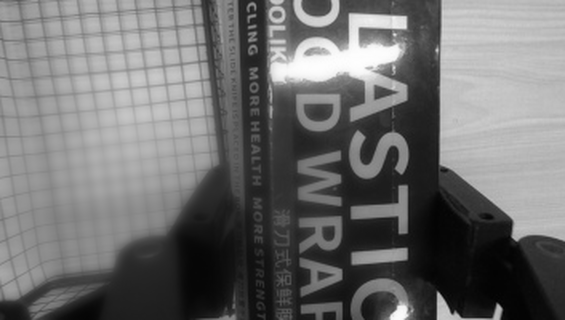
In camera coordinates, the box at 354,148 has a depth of 76 millimetres.
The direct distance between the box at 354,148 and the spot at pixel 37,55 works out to 260 millimetres.
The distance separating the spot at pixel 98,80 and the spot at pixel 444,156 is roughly 265 millimetres.
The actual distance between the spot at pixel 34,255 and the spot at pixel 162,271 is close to 256 millimetres.
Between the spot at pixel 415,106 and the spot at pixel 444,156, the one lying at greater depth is the spot at pixel 444,156.
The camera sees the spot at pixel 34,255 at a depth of 255 millimetres.
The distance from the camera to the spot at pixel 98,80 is 250 millimetres.
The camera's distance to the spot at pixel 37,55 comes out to 245 millimetres.
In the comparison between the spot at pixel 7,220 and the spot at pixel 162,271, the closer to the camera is the spot at pixel 162,271.
